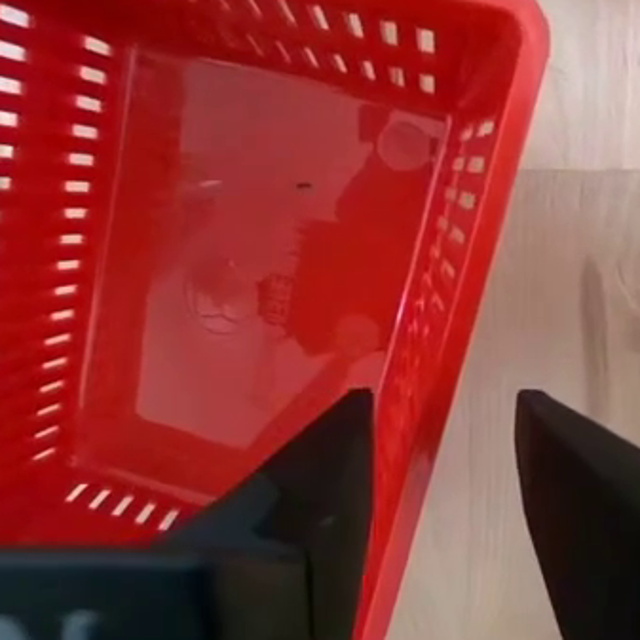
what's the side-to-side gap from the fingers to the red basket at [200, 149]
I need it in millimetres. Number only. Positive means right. -60
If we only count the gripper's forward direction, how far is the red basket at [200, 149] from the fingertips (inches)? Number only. 2.8
